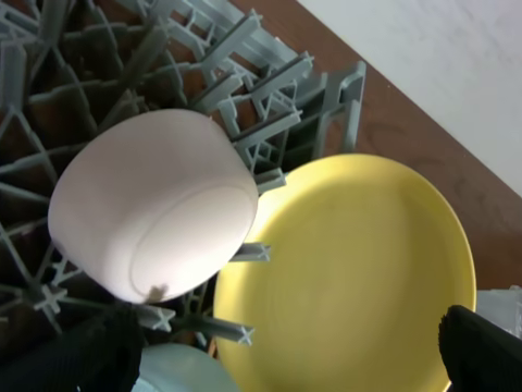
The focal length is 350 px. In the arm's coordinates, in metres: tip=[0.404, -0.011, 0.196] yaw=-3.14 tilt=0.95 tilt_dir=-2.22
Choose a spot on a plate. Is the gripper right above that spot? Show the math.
Plate: at (359, 283)
Spot straight below the gripper: (105, 297)
Offset right in the image ≈ 0.133 m
Offset up in the image ≈ 0.011 m
Image right, in the arm's axes = (cos(yaw), sin(yaw)) = (cos(-3.14), sin(-3.14)) = (-1.000, -0.002)
Image up, in the arm's axes = (-sin(yaw), cos(yaw)) = (0.002, -1.000)
Move = offset right × image right + offset up × image up = 0.133 × (-1.000, -0.002) + 0.011 × (0.002, -1.000) = (-0.133, -0.011) m
Goal = tip + move = (0.404, -0.011) + (-0.133, -0.011) = (0.271, -0.022) m
Length of the move = √((-0.133)² + (-0.011)²) = 0.133 m
Lined up (within 0.02 m)? 0.133 ≥ 0.02, so no
